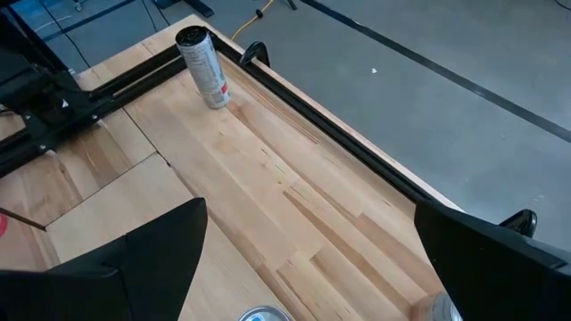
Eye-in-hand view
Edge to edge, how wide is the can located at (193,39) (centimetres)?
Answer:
5.5 centimetres.
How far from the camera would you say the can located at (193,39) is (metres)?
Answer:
0.487 metres.
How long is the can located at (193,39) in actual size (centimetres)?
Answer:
16.1 centimetres.
